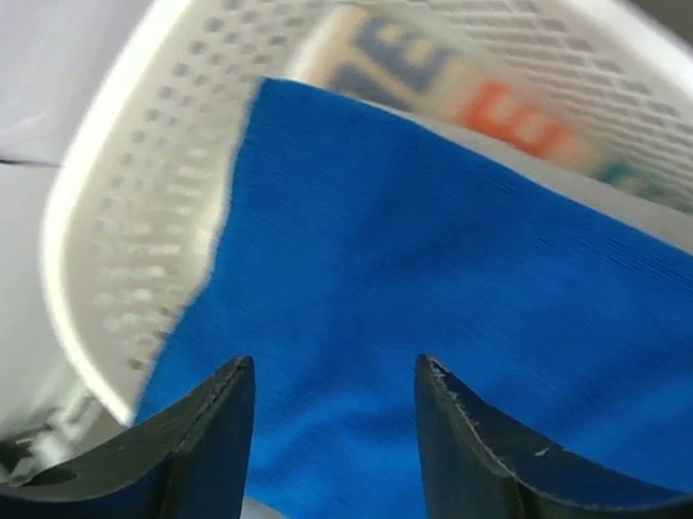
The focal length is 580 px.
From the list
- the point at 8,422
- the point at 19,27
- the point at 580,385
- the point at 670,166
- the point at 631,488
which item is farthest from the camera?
the point at 8,422

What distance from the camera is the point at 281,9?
24.7 cm

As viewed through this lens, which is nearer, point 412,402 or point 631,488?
point 631,488

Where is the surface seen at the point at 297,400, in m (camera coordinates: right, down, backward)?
(-0.019, 0.056, -0.223)

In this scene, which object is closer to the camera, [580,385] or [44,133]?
[580,385]

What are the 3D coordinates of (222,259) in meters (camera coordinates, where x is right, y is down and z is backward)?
(-0.048, 0.000, -0.224)

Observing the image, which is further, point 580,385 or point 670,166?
point 670,166

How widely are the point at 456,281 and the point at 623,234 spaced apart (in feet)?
0.179

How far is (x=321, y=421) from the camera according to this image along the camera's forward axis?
22.3 centimetres

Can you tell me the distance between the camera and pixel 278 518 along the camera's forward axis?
24.2 cm

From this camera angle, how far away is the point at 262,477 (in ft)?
0.752

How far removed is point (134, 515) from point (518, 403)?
0.163m

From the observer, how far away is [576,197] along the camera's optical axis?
0.227 meters

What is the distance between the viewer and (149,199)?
0.271 m

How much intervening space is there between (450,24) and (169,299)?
18.4cm

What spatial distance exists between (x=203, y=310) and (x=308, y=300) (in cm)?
4.4

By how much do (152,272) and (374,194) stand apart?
135 mm

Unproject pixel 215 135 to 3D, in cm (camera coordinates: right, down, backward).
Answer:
(-6.2, -5.8, -27.1)

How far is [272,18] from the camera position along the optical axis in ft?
0.813

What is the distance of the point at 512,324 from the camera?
19.8cm

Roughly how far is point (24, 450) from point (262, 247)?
327 millimetres

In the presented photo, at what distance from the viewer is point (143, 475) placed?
0.072m

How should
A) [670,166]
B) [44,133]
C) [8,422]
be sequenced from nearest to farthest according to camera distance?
[670,166] < [44,133] < [8,422]
